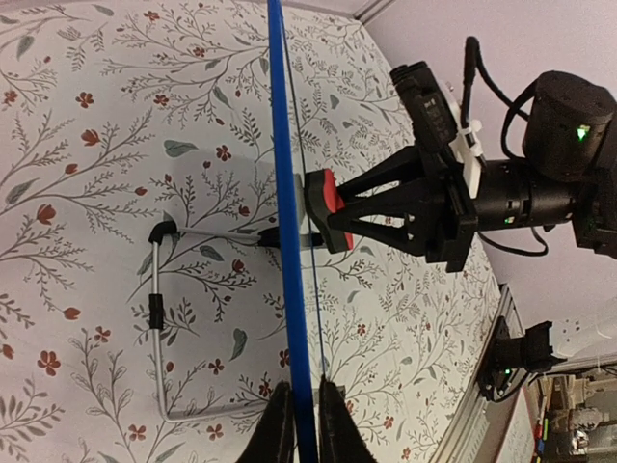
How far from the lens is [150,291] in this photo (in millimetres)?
226

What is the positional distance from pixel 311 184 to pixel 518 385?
2.031 feet

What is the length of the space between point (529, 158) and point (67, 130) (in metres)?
0.356

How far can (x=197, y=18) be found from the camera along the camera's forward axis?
334 mm

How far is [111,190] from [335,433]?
23.9cm

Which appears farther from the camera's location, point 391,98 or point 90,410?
point 391,98

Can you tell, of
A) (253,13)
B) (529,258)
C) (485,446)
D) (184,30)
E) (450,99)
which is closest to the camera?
(450,99)

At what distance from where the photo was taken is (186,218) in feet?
0.861

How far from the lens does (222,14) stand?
362 millimetres

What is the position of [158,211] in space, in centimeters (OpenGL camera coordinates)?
(-11.9, 1.3, -24.8)

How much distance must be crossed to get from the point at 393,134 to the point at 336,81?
0.442 ft

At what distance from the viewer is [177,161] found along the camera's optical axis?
0.890 feet

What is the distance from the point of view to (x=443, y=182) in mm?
215

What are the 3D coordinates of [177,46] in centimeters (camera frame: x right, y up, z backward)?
(-13.9, 19.7, -30.4)

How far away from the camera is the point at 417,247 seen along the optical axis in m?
0.243

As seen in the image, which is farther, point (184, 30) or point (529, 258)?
point (529, 258)

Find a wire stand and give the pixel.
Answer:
(159, 318)

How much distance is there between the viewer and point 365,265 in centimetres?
38.4
